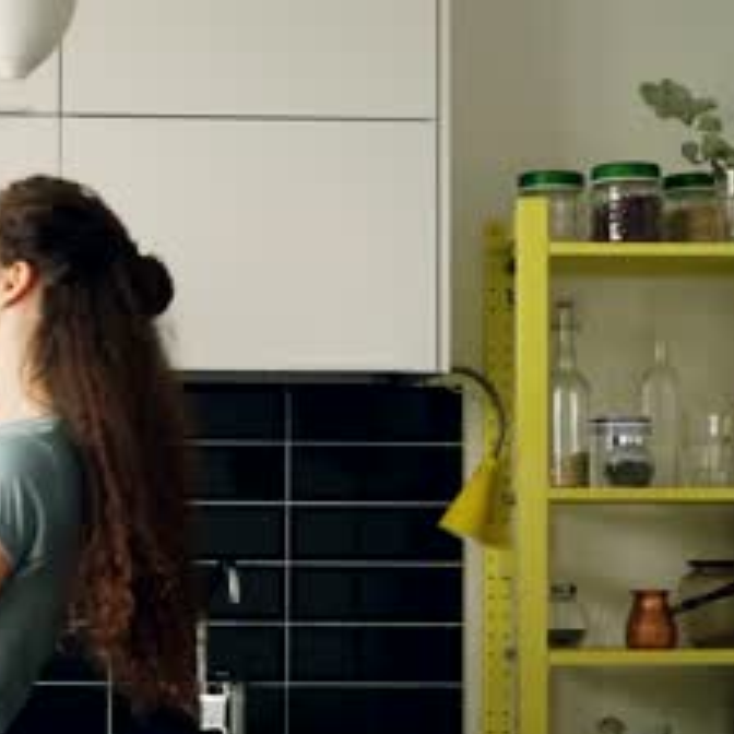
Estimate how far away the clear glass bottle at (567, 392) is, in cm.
407.0
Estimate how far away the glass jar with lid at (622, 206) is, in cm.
394.1
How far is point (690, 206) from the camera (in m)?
3.97
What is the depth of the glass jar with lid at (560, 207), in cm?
398.8
